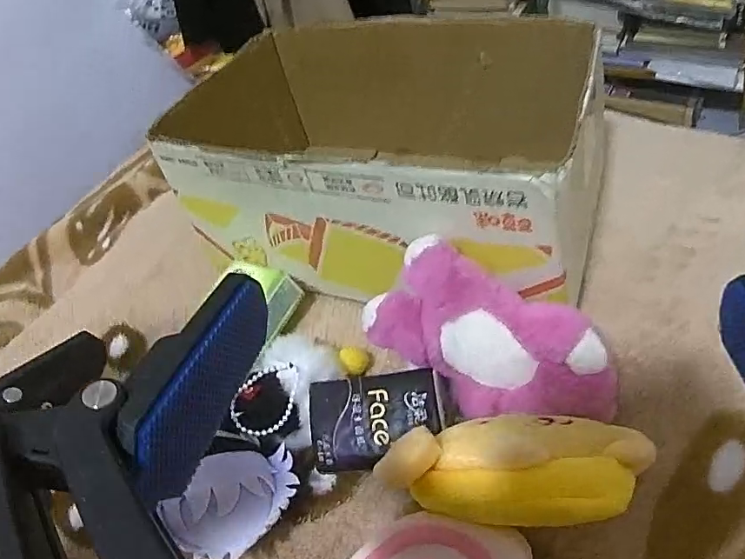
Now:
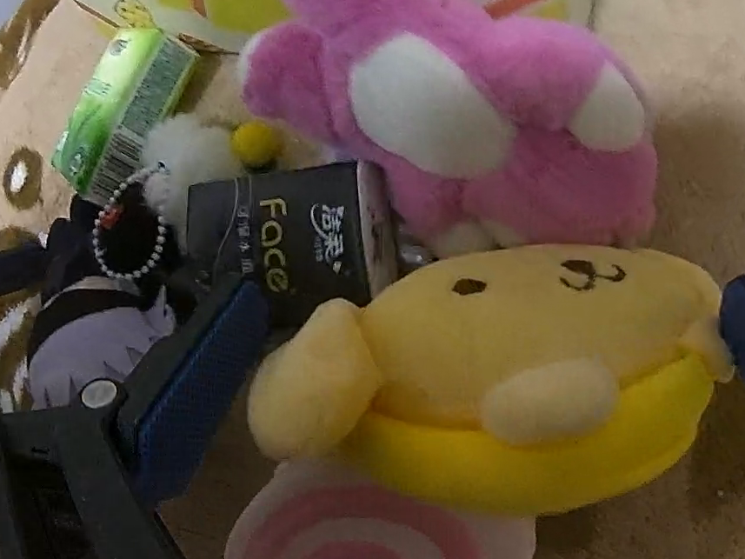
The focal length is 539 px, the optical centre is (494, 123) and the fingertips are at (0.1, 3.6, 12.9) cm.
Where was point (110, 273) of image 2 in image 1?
[243, 429]
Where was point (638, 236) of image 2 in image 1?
[605, 420]
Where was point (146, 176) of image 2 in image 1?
[276, 370]
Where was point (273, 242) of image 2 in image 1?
[378, 415]
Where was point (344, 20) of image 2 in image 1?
[444, 300]
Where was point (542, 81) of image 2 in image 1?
[553, 338]
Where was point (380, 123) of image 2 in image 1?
[459, 358]
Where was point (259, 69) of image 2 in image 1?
[382, 318]
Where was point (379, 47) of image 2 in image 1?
[462, 316]
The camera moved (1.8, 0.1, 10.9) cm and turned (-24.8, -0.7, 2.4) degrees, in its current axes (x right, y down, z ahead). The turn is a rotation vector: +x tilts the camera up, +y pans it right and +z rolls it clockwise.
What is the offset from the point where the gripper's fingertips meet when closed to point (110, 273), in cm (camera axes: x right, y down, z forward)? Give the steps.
Same point in image 1: (243, 429)
Lens distortion: too large to triangulate
Depth ≈ 14.3 cm
Right of the camera ≈ -13.0 cm
Down from the camera ≈ 5.1 cm
Offset = (right, down, depth) - fingertips = (-13.0, 5.1, 14.3) - (0.1, 3.6, 12.9) = (-13.1, 1.5, 1.4) cm
Between the fingers? no
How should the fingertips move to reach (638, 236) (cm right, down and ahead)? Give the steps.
Same point in image 1: (605, 420)
Lens distortion: too large to triangulate
Depth ≈ 13.3 cm
Right of the camera ≈ 3.7 cm
Down from the camera ≈ 2.9 cm
Offset = (right, down, depth) - fingertips = (3.7, 2.9, 13.3) - (0.1, 3.6, 12.9) = (3.6, -0.7, 0.4) cm
Between the fingers? maybe
